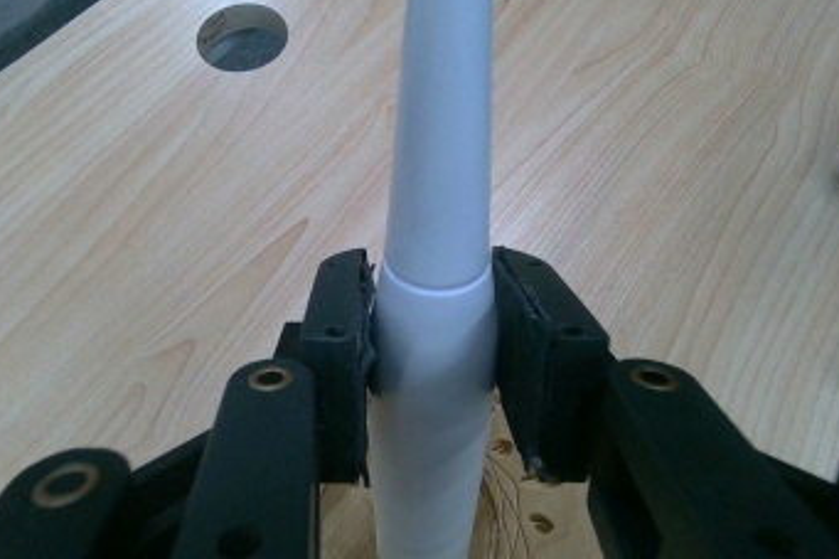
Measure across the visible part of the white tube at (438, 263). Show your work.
True size ≈ 1.7 cm
Endpoints: (387, 260), (488, 266)
Size in pixels = sqrt((488 - 387)^2 + (266 - 260)^2) = 101 px
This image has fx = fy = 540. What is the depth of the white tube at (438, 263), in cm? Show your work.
Distance = focal length * true size / size in pixels = 540 * 1.7 / 101 = 9.1 cm
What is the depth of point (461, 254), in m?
0.086
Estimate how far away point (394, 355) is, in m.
0.093
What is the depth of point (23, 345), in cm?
22.0
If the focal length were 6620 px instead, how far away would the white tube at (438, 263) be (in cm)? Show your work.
Distance = focal length * true size / size in pixels = 6620 * 1.7 / 101 = 111.4 cm
